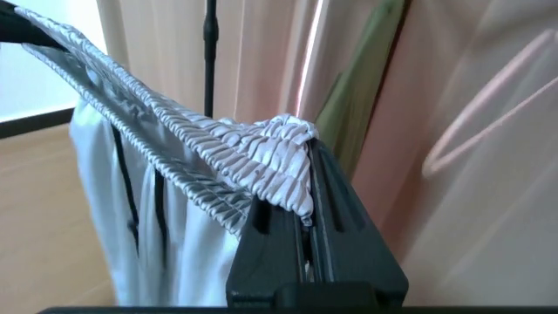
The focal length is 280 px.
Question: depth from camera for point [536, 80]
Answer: 39.1 centimeters

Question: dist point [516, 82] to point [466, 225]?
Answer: 27.0 centimeters

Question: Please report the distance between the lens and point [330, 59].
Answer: 57.1 centimeters

